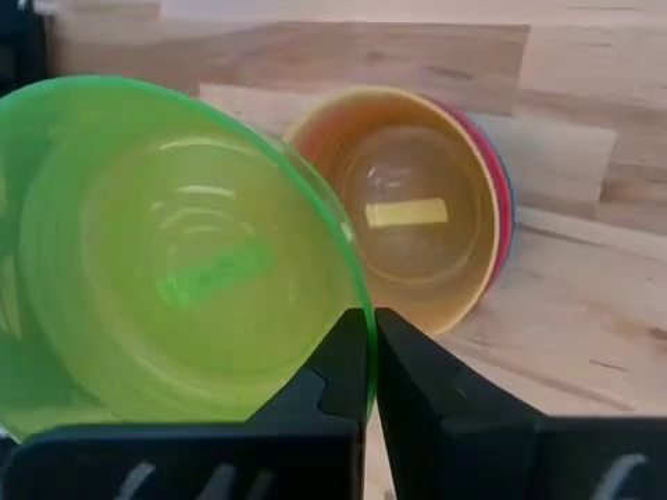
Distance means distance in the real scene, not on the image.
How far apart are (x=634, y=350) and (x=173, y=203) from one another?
226 mm

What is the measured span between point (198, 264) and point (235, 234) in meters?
0.016

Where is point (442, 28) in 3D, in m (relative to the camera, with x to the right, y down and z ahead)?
(0.058, -0.118, 0.239)

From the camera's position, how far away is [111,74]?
41.1 centimetres

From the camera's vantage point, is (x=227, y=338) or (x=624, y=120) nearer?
(x=227, y=338)

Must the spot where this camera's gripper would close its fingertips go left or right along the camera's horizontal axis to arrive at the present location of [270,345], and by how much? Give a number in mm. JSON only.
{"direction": "left", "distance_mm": 29}

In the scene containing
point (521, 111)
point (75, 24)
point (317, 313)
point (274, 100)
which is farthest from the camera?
point (75, 24)

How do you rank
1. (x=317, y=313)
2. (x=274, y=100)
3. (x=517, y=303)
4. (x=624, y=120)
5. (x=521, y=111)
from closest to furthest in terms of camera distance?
(x=317, y=313) < (x=624, y=120) < (x=521, y=111) < (x=517, y=303) < (x=274, y=100)

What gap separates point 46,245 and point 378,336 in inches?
4.04

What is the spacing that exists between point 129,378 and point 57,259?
0.043m

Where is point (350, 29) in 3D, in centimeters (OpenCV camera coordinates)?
(1.0, -13.1, 26.7)

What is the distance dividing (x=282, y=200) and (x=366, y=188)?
14.3 centimetres

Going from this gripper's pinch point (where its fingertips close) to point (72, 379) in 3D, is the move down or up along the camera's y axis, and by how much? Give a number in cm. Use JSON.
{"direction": "down", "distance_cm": 2.1}

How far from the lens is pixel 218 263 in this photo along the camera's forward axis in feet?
0.436

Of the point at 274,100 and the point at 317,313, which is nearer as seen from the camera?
the point at 317,313

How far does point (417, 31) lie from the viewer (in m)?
0.247

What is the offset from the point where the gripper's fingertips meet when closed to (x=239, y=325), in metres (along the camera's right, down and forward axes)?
(-0.038, 0.004, 0.028)

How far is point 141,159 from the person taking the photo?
0.402ft

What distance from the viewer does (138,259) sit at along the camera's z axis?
135 mm

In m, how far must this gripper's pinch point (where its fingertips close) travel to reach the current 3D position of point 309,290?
0.028

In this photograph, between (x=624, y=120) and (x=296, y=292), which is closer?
(x=296, y=292)

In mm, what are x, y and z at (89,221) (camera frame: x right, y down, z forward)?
(-71, -8, 130)

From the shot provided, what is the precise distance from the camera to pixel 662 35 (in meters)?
0.193

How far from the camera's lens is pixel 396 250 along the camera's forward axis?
26.0cm

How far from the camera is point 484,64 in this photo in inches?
9.14

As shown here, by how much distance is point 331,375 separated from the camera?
70mm

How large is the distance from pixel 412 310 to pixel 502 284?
0.057m
